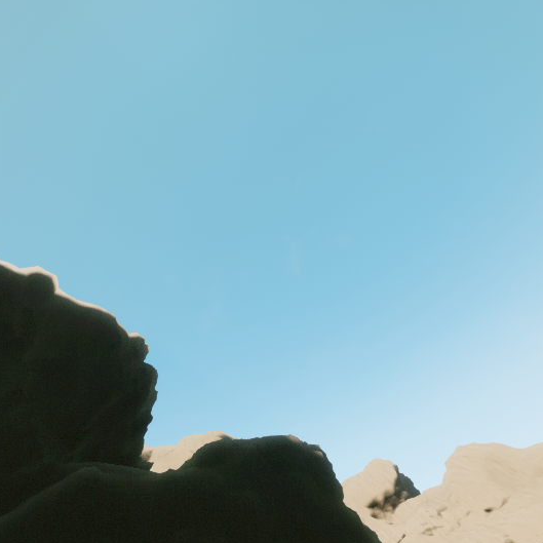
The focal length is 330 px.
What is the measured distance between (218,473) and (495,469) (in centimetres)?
6178

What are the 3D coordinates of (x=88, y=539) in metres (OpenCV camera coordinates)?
(-9.02, 13.30, 15.41)

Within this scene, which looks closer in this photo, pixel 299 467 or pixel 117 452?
pixel 299 467

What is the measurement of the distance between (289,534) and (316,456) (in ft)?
21.8

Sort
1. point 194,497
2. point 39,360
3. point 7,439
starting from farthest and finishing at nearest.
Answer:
point 39,360
point 7,439
point 194,497

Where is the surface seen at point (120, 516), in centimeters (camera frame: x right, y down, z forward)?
(-810, 1326, 1683)

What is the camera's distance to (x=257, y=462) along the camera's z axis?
69.4ft

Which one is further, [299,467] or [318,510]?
[299,467]

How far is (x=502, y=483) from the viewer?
54.8 meters

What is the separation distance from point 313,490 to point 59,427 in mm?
20776

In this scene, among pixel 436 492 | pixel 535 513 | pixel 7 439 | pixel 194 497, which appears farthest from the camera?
pixel 436 492

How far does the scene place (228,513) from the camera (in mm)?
16306

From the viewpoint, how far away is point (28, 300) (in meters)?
29.0

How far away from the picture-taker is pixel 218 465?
2263cm

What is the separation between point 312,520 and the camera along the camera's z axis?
16.4m

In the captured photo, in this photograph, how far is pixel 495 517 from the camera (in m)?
51.4

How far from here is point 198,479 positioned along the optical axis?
64.6 feet

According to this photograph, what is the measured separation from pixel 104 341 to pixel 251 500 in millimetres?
22903

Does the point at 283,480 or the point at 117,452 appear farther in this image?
the point at 117,452

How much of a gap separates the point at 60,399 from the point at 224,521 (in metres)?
18.8

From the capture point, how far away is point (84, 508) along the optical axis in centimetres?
1693

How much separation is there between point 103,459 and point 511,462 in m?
67.3

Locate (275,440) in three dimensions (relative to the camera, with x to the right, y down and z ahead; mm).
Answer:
(293, 12065, 22413)
